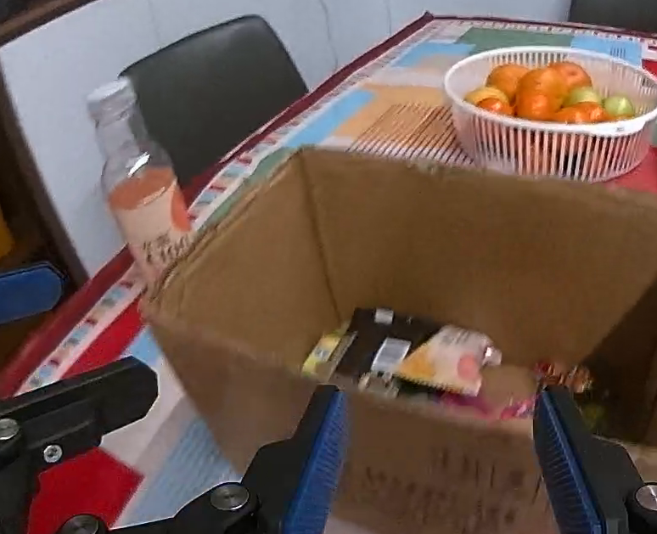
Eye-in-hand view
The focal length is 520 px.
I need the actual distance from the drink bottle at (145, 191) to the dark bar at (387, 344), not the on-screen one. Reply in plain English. Approximately 0.225 metres.
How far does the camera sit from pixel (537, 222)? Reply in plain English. I'd estimate 0.253 metres.
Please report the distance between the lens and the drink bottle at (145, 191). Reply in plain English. About 0.398 metres.
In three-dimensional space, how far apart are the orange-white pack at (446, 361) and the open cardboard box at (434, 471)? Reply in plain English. I get 0.132 metres.
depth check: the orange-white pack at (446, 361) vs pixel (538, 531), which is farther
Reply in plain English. The farther one is the orange-white pack at (446, 361).
